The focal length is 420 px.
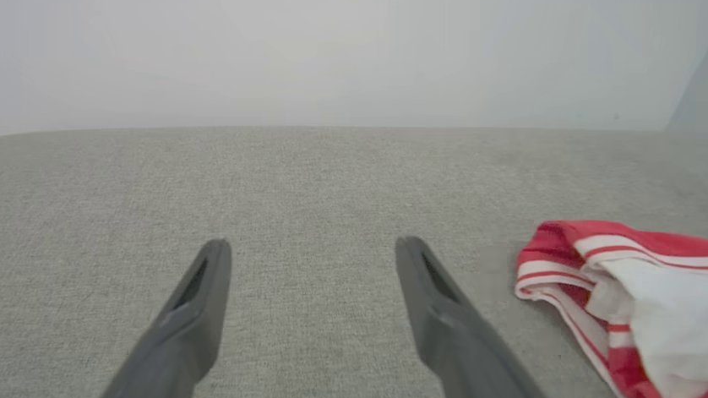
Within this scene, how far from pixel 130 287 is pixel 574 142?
1.389 feet

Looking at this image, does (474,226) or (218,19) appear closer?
(474,226)

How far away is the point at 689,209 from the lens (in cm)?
34.0

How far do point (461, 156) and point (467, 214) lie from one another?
9.5 cm

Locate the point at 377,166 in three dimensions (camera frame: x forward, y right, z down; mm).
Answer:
(361, 19, -30)

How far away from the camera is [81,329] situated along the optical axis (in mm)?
206

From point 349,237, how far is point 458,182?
0.12 m

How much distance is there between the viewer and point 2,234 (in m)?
0.26

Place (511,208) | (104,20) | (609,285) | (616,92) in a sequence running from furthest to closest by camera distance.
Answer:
(616,92), (104,20), (511,208), (609,285)

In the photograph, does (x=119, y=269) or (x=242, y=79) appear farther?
(x=242, y=79)

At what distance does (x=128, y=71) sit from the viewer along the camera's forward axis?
1.715 feet

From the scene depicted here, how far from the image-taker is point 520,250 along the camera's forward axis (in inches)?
10.47

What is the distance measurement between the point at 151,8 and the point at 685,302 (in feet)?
1.87

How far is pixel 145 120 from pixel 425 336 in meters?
0.58

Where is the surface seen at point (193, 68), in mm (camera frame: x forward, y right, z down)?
(539, -215, -177)

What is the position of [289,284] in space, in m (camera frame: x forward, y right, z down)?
(0.240, -0.037, 0.048)

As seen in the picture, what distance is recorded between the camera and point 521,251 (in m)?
0.26

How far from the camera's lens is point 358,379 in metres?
0.20

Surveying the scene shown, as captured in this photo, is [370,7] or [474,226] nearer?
[474,226]

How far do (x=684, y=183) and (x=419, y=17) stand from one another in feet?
1.17

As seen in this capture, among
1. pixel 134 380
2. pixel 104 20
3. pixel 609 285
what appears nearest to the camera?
pixel 134 380

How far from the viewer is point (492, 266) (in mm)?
265

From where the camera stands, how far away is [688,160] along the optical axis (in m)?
0.43
